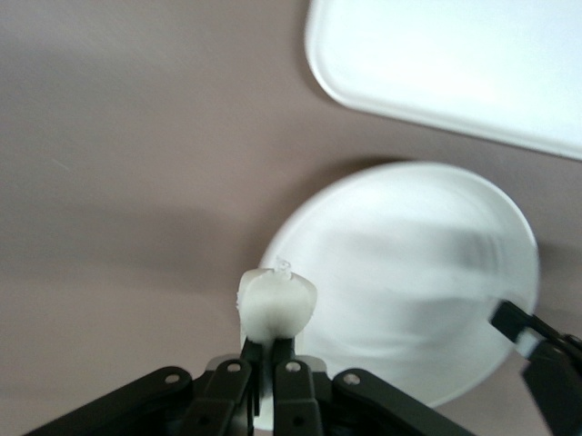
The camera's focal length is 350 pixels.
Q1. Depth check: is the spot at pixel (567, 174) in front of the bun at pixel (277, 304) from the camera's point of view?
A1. no

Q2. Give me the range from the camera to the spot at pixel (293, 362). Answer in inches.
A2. The depth is 4.7 inches.

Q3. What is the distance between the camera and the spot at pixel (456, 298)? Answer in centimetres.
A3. Estimated at 27.3 centimetres.

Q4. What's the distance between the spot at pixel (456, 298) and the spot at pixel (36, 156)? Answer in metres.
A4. Looks like 0.307 metres.

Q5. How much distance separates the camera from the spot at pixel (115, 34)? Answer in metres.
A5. Around 0.195 metres.

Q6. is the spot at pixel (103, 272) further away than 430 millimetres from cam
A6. no

